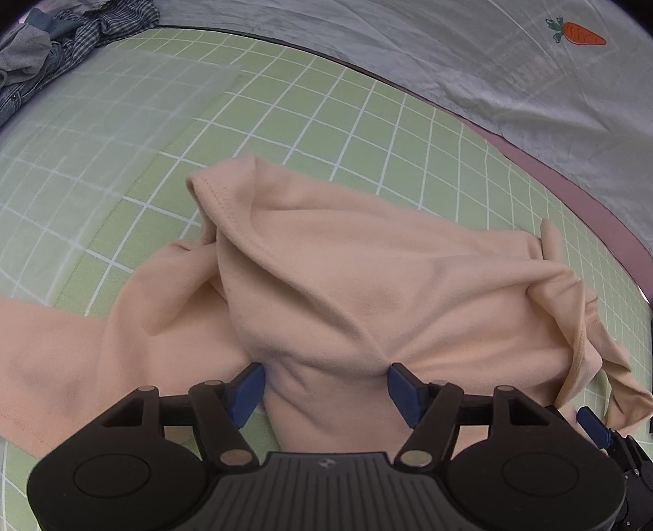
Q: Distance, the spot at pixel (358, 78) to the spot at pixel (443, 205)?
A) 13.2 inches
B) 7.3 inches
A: B) 7.3 inches
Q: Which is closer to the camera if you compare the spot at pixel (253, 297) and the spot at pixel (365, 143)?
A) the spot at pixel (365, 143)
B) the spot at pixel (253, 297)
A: B) the spot at pixel (253, 297)
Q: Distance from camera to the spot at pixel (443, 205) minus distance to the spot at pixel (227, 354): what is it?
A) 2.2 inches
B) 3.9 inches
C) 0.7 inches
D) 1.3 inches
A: B) 3.9 inches
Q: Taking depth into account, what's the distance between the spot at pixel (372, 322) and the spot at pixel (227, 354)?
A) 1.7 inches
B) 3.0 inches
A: B) 3.0 inches
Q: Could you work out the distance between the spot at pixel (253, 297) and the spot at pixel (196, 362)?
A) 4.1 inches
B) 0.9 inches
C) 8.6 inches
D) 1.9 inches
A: D) 1.9 inches
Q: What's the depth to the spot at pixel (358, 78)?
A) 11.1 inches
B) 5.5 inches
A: A) 11.1 inches
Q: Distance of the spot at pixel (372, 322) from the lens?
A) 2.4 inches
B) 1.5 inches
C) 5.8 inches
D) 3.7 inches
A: C) 5.8 inches
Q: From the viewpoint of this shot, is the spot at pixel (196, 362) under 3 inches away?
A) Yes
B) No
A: B) No
